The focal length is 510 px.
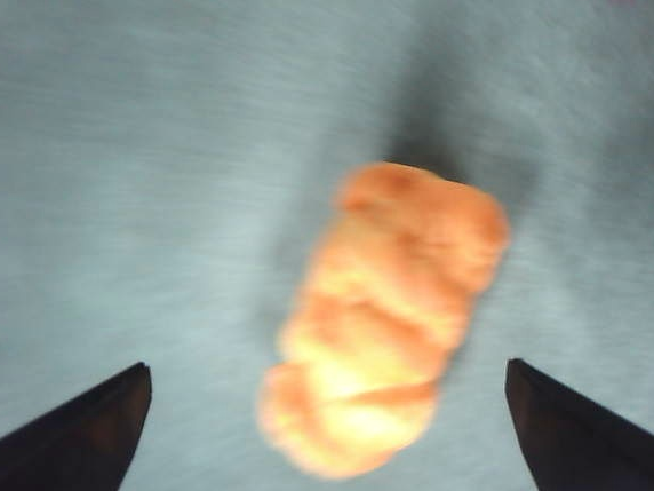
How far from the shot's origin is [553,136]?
18.1cm

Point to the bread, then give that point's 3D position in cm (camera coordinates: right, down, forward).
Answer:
(381, 317), at (1.7, 2.2, 15.7)

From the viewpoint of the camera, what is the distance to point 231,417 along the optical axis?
0.747ft

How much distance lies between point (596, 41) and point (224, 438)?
0.21m

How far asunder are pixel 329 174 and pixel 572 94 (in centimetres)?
9.0

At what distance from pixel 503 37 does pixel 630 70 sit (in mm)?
43

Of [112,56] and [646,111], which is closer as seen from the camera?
[646,111]

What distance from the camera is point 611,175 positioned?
17.8 centimetres

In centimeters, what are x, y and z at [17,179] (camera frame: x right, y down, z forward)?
(-14.3, -3.1, 24.1)

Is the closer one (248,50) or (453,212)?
(453,212)

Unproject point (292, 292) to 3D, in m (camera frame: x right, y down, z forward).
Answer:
(-0.014, 0.019, 0.213)

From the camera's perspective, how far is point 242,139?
210mm

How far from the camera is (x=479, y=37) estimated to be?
18.4 cm

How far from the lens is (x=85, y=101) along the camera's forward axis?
0.745ft

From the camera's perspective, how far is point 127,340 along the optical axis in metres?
0.24

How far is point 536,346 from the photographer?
191mm

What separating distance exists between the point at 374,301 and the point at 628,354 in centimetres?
9.8

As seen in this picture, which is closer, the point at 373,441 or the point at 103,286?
the point at 373,441
